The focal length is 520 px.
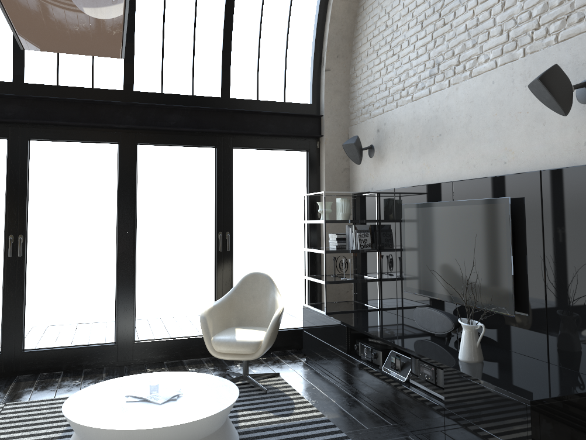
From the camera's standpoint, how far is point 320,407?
4.06 m

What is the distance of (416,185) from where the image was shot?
4668 millimetres

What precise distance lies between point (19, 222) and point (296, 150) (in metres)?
2.93

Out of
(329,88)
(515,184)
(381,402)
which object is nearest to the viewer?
(515,184)

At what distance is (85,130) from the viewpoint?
5131mm

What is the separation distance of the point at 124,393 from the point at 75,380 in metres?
1.62

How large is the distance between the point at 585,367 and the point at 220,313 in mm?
2948

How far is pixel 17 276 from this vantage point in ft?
16.2

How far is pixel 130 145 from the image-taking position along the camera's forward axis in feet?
17.3

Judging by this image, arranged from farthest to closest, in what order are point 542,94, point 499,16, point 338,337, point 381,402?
1. point 338,337
2. point 381,402
3. point 499,16
4. point 542,94

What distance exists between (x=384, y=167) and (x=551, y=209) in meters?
2.21

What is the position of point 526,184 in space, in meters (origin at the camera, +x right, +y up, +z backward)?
(1.50, 0.23, -3.32)

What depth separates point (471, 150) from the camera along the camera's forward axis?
3.94 m

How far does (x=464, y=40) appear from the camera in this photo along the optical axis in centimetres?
399

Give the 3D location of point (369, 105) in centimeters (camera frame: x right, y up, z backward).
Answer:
(82, 124, -550)

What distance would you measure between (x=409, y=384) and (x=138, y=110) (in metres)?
3.66

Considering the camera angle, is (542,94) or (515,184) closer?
(542,94)

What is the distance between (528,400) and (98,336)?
5.49m

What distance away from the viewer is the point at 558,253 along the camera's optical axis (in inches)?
122

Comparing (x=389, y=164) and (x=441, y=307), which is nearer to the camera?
(x=441, y=307)

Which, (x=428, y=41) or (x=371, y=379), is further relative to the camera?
(x=428, y=41)

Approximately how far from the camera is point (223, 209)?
18.4 feet

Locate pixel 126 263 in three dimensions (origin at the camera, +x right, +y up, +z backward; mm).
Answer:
(-1680, -431, -5265)
